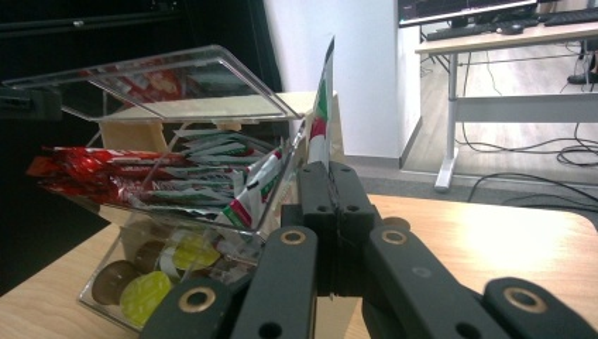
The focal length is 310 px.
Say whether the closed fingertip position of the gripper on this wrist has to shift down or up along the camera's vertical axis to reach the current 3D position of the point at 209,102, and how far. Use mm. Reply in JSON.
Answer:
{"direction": "up", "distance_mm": 55}

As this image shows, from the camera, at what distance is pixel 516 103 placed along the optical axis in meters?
1.552

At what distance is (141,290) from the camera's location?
12.34 inches

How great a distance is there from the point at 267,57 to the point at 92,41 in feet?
2.489

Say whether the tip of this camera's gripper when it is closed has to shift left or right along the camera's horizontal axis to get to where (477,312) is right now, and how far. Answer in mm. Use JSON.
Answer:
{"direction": "right", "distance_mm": 20}

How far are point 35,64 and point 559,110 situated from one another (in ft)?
7.110

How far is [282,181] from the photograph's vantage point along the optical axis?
20.5cm

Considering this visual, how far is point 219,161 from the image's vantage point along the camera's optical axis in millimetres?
272

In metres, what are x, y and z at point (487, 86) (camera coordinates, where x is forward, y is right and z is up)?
(2.585, 1.603, 0.697)

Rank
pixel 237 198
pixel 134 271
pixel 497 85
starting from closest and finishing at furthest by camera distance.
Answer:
pixel 237 198, pixel 134 271, pixel 497 85

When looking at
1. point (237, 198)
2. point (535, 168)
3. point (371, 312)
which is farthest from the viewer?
point (535, 168)

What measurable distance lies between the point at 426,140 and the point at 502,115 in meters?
0.594

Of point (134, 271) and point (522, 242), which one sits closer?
point (134, 271)

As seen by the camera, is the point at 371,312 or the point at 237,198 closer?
the point at 371,312

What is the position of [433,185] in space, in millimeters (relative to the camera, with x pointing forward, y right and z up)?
(1680, 743, -92)

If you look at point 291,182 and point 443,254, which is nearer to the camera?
point 291,182

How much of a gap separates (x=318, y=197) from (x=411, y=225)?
42.7cm

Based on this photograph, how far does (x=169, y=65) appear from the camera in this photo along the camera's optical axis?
7.18 inches

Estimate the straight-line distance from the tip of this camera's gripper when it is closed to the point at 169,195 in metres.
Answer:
0.175

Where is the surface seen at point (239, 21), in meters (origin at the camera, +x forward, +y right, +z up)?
(1.457, -0.283, 0.701)

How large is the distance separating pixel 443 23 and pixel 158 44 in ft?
4.717

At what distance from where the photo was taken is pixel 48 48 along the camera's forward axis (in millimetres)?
1006

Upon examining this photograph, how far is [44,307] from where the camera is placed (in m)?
0.450

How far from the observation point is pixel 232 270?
257 millimetres

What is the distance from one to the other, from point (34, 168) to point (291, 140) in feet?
0.826

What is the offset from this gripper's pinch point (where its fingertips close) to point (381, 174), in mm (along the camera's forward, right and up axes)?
(1751, 496, -26)

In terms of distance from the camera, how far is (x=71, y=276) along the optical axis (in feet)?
1.652
